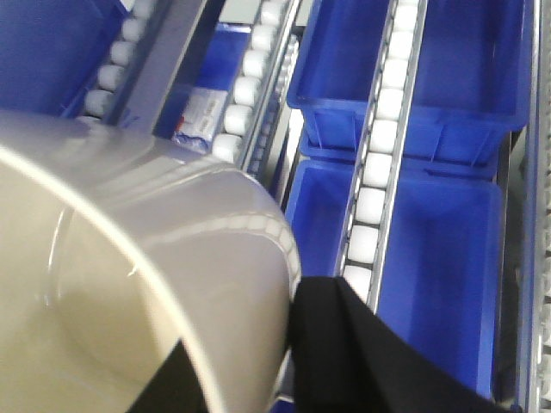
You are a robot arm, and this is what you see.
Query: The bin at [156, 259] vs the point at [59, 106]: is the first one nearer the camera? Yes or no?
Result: yes
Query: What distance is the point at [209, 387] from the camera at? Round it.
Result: approx. 7 cm
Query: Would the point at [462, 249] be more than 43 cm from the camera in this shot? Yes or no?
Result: yes
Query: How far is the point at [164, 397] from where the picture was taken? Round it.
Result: approx. 7 cm
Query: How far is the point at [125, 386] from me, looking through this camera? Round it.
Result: approx. 15 cm
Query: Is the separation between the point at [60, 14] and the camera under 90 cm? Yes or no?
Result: yes
